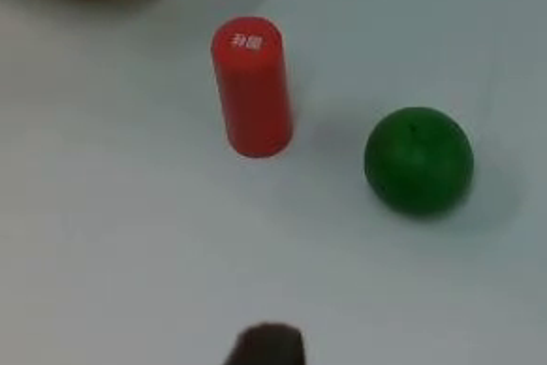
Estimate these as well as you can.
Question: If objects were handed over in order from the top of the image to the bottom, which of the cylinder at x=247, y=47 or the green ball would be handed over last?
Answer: the green ball

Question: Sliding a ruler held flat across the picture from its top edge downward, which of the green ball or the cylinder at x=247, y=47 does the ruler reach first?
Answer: the cylinder

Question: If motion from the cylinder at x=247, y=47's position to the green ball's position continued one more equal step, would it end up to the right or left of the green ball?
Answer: right

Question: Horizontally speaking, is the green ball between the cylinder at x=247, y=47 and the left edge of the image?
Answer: no

